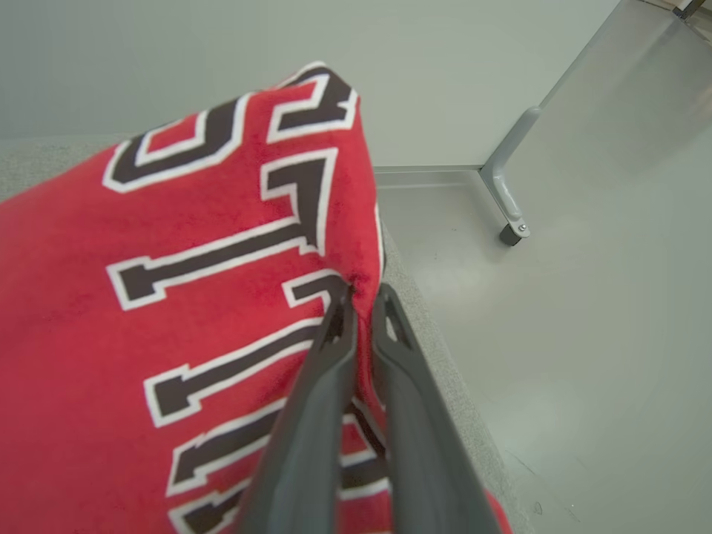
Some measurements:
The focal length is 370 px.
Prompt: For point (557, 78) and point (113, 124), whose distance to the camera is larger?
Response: point (557, 78)

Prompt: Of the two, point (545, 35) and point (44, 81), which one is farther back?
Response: point (545, 35)

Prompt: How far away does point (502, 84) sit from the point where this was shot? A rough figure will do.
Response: 71 cm

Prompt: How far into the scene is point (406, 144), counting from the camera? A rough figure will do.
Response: 76 cm

